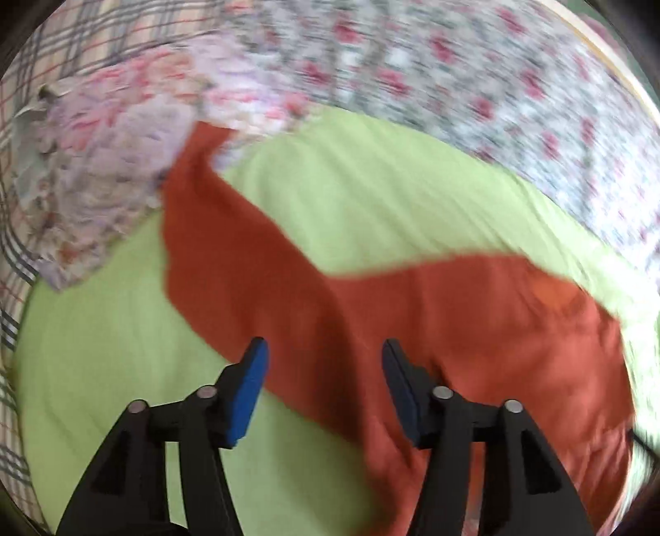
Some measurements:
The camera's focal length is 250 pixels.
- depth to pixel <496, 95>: 24 cm
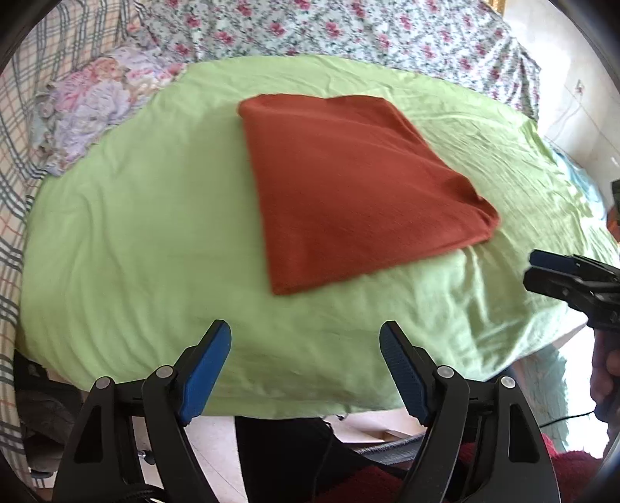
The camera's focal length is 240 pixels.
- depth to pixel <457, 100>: 45 cm
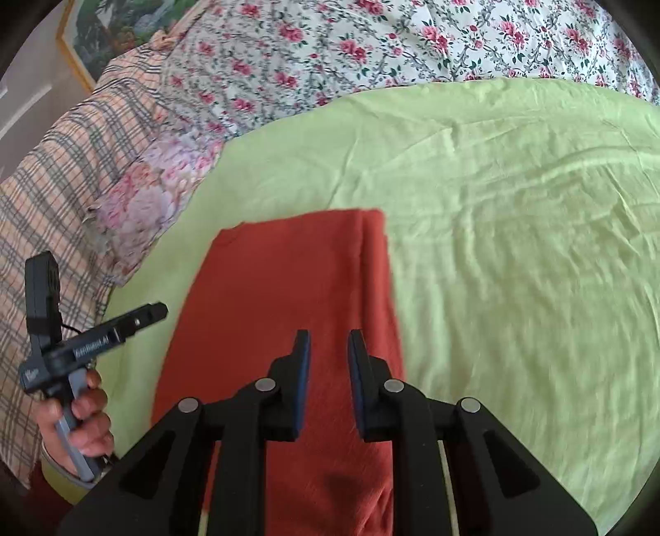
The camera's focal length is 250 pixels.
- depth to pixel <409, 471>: 4 cm
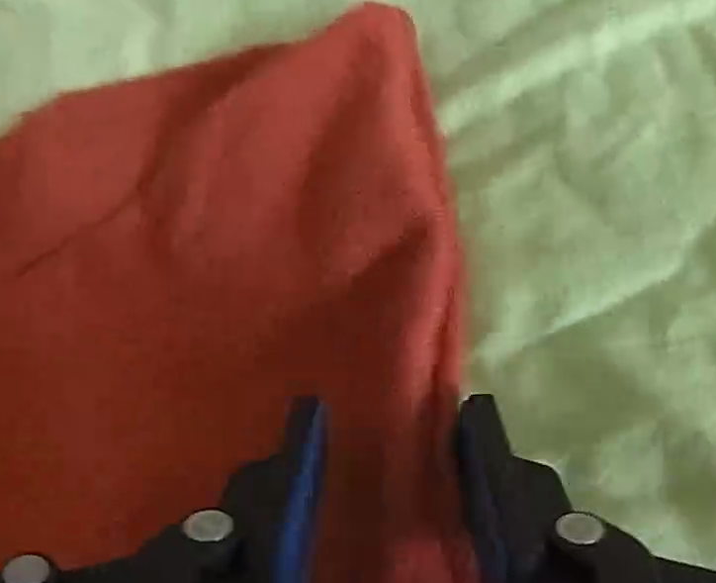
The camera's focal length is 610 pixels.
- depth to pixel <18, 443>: 18 cm
